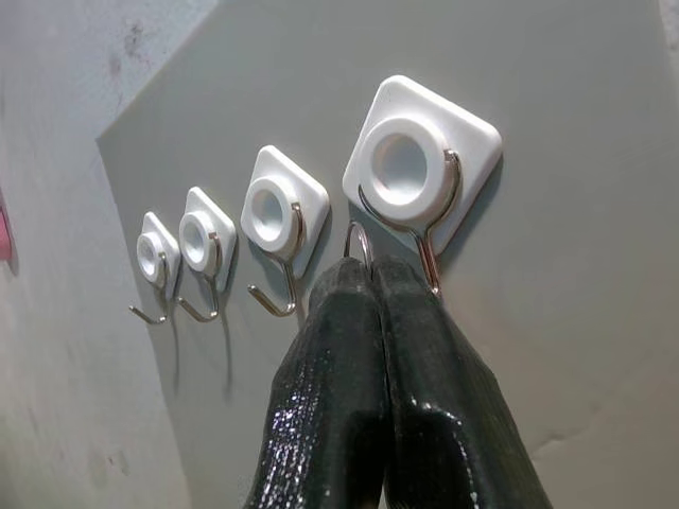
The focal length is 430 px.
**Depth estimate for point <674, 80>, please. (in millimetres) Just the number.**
77

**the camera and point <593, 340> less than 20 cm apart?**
Yes

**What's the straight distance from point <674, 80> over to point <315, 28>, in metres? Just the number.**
0.097

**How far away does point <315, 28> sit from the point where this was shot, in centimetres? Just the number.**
13.5

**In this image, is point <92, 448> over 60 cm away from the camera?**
No

